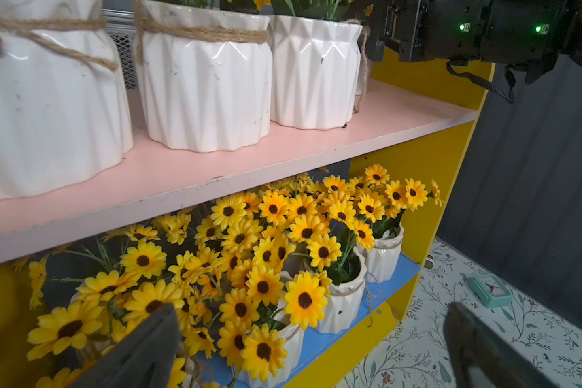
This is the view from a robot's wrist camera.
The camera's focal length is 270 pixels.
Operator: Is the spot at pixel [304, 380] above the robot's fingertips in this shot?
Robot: no
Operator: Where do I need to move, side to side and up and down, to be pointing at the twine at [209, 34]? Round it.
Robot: left 6 centimeters; up 8 centimeters
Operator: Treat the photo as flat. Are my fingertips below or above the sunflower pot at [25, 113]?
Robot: below
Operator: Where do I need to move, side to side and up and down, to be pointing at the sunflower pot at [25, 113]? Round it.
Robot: left 12 centimeters; up 5 centimeters
